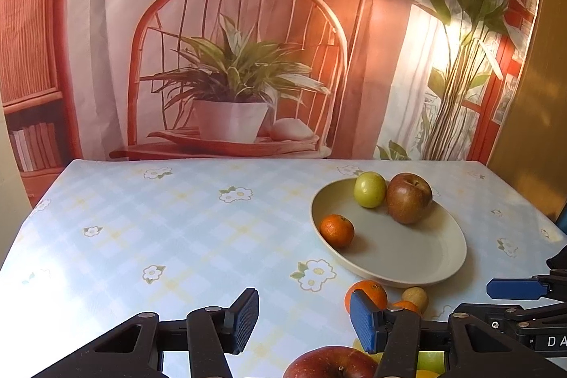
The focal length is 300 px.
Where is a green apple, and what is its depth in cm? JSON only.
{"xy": [370, 184], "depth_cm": 37.9}
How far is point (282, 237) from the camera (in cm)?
34.2
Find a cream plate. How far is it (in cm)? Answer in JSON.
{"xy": [388, 252], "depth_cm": 33.7}
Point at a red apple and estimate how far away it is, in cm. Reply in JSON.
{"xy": [328, 363], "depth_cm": 17.0}
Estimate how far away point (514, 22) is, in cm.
48.6
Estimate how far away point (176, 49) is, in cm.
43.1
